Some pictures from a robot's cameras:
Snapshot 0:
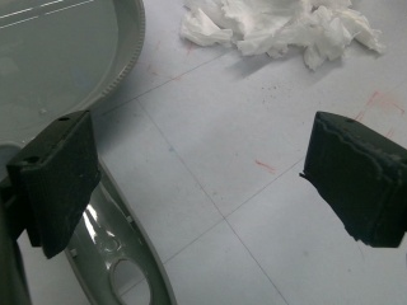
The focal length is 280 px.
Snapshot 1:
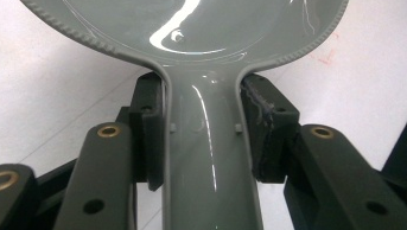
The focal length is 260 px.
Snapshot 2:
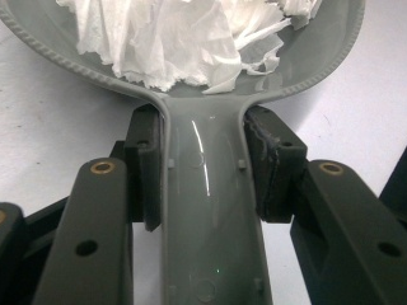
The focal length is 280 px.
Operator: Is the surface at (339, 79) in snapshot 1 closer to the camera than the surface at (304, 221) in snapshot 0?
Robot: no
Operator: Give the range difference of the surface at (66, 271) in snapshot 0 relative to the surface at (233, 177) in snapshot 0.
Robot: -0.034 m
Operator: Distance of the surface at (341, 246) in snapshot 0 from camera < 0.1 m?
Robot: no
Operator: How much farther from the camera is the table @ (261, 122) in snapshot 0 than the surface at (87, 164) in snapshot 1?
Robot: 0.117 m
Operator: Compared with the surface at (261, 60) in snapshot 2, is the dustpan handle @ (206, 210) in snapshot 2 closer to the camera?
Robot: yes
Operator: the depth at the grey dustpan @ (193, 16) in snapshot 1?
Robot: 0.132 m
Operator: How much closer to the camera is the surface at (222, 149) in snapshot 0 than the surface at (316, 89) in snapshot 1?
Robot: 0.069 m
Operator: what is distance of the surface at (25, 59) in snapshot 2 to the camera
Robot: 0.127 m
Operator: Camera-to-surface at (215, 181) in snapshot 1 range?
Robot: 0.084 m
